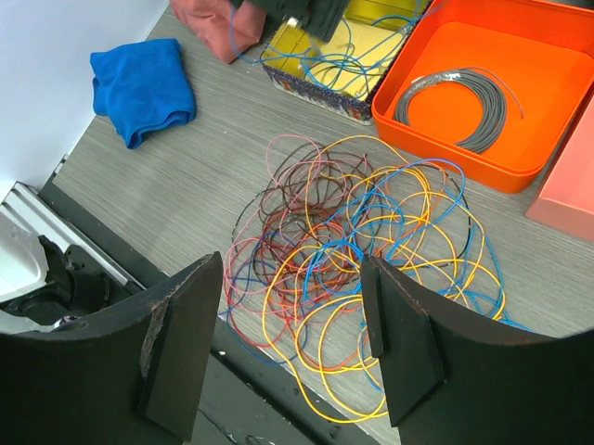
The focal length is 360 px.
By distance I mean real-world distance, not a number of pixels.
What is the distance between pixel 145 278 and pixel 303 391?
0.28 m

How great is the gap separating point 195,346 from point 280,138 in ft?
1.36

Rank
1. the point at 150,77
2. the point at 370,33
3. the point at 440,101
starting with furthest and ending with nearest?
1. the point at 150,77
2. the point at 370,33
3. the point at 440,101

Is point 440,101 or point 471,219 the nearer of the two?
point 471,219

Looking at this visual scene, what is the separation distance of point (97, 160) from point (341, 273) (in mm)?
460

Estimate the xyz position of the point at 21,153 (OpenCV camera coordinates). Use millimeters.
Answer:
(-493, -123, 641)

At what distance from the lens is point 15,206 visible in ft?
2.10

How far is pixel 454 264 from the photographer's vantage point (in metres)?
0.39

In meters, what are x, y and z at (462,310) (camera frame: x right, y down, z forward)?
(0.041, 0.022, 0.091)

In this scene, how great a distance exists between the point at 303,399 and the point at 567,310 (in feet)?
0.94

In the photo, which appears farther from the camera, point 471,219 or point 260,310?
point 260,310

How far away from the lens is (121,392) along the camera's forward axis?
0.07m

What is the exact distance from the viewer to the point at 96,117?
0.63 m

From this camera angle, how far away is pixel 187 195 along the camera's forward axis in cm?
52.6

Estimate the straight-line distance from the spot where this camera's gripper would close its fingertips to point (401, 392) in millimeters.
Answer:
65

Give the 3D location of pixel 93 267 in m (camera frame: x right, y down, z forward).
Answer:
(-0.302, 0.067, 0.531)

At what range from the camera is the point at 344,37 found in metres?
0.51

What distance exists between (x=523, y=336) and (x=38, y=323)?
1.676 ft

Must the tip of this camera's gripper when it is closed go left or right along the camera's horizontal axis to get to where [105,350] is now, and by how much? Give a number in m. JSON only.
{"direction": "left", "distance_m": 0.030}

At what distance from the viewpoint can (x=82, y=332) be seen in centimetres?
6.6

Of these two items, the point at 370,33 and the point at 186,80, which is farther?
the point at 186,80

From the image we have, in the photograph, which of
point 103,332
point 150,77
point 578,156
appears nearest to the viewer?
point 103,332

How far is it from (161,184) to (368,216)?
1.038 ft

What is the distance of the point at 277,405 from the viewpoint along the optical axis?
0.41 meters

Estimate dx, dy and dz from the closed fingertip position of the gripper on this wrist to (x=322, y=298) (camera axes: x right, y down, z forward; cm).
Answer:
(3.1, 7.1, 27.0)

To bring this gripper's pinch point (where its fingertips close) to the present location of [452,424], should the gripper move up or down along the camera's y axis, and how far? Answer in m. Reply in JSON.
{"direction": "down", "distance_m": 0.023}

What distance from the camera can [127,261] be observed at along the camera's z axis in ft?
1.76
